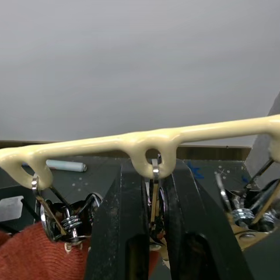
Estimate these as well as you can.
<question>Estimate the distance from the camera to the spot at pixel column 149, row 172.</question>
<answer>approximately 77 mm</answer>
<question>The spot at pixel column 127, row 143 — depth?</question>
<answer>approximately 71 mm</answer>
<question>Give me the range from the camera to the spot at pixel column 90, row 150.</question>
<answer>approximately 75 mm</answer>
<question>the depth at the spot at pixel column 207, row 134?</question>
<answer>approximately 72 mm</answer>
<question>depth from camera for the spot at pixel column 108, row 205</question>
<answer>approximately 67 mm</answer>
<question>How much distance separates the camera from the spot at pixel column 103, row 207?</question>
<answer>approximately 67 mm</answer>
<question>How far off is the spot at pixel column 223, row 226 from whoever took this picture?</question>
<answer>approximately 63 mm</answer>
